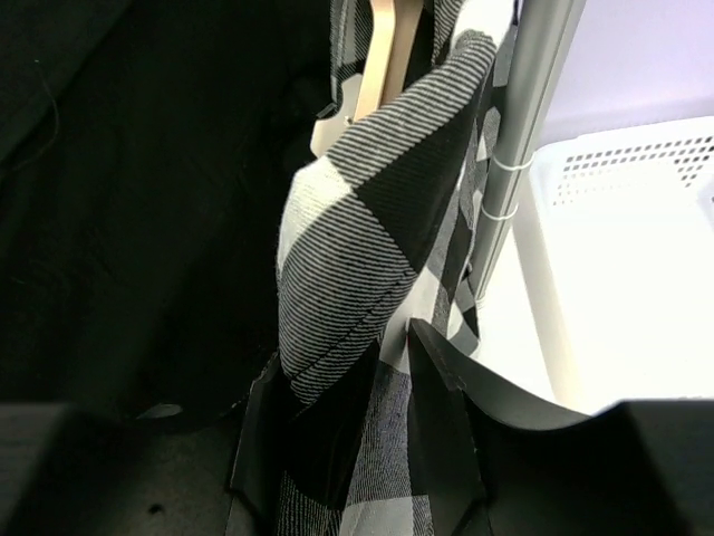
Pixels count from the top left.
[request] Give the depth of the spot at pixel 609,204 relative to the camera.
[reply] ~54.3 cm
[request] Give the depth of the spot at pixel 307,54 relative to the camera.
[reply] ~24.5 cm
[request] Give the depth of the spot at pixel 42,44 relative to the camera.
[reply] ~13.7 cm
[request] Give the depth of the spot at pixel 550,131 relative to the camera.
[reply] ~52.4 cm
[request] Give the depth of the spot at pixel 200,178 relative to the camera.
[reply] ~20.2 cm
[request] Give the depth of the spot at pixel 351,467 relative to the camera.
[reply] ~10.9 cm
